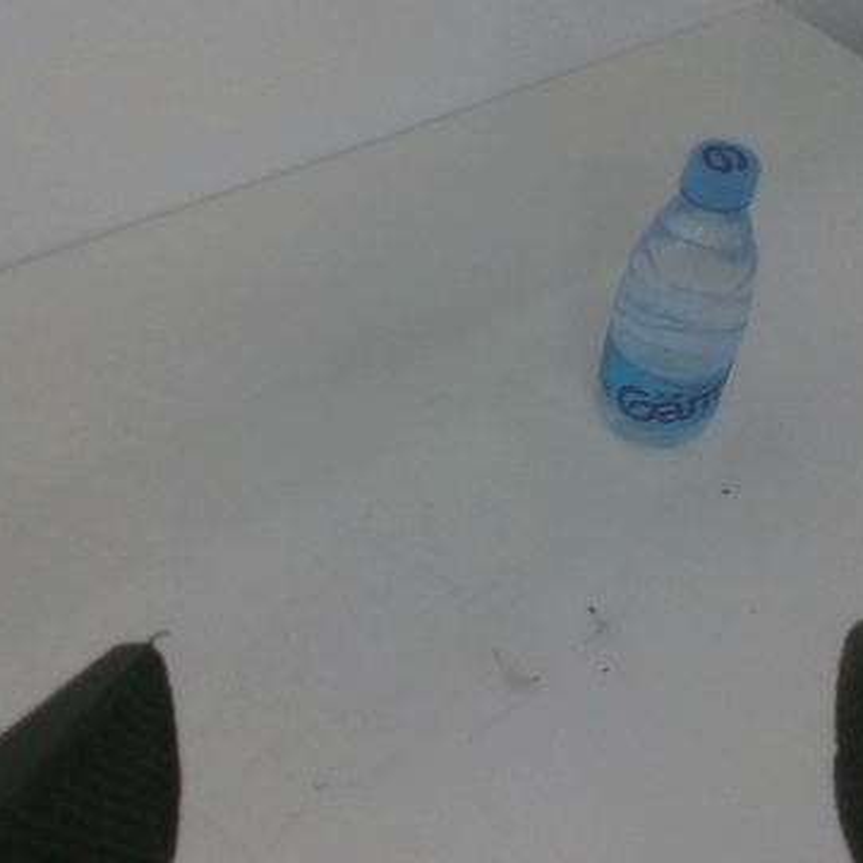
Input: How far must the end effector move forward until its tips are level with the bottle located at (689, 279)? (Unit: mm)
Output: 366
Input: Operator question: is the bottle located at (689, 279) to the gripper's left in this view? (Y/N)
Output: N.
